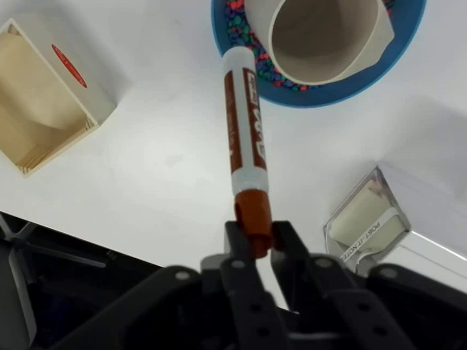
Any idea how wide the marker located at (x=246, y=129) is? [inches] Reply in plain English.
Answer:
The span of the marker located at (x=246, y=129) from edge to edge is 0.6 in.
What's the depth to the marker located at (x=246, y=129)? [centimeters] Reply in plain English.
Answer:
Looking through the camera, the marker located at (x=246, y=129) is about 18.6 cm away.
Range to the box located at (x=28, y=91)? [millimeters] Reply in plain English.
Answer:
The box located at (x=28, y=91) has a depth from the camera of 489 mm.
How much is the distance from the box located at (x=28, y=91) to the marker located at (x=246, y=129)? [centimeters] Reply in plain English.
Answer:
The segment joining the box located at (x=28, y=91) and the marker located at (x=246, y=129) has a length of 39.0 cm.
